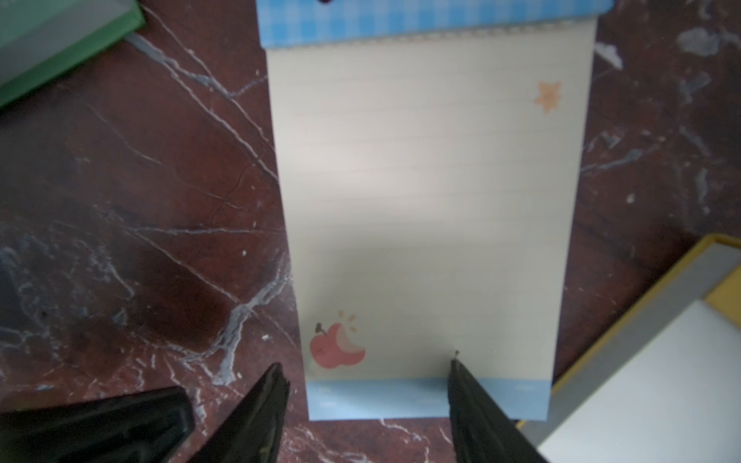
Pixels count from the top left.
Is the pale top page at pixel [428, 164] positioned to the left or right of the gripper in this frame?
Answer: To reach the pale top page at pixel [428, 164], the hand has to go right.
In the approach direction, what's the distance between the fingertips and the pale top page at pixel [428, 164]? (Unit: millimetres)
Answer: To be level with the pale top page at pixel [428, 164], the gripper must still advance 17 mm.
